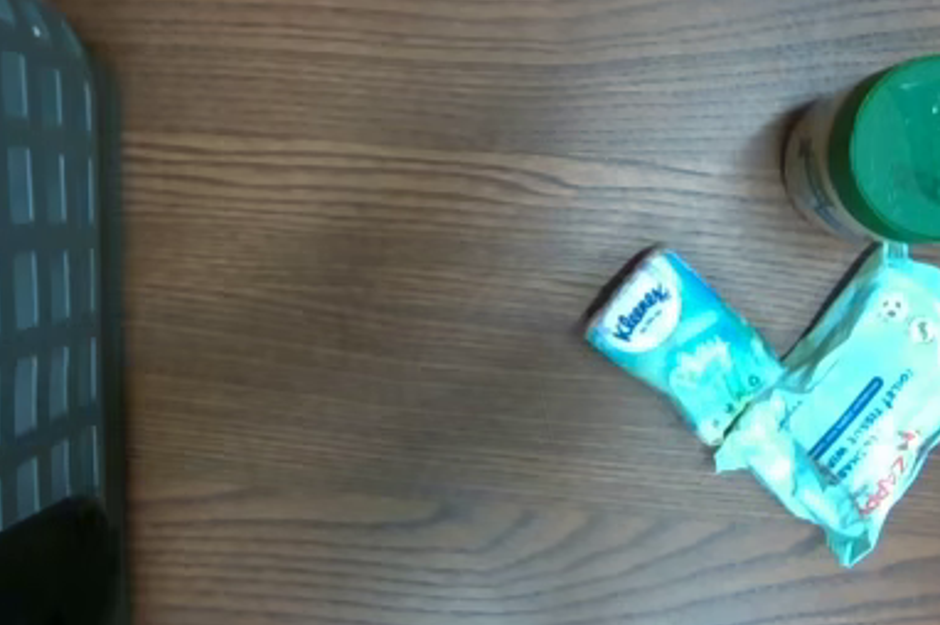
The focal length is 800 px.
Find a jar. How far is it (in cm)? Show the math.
Position in the image: (909, 168)
Opposite edges: (903, 63), (916, 242)
Size in pixels = √((916 − 903)² + (242 − 63)²) = 179 px
Real size ≈ 6.1 cm
Distance from the camera = focal length × real size ÷ size in pixels = 800 × 6.1 ÷ 179 = 27.3 cm
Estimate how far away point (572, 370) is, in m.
0.366
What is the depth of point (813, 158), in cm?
30.7
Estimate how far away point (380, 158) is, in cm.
36.4
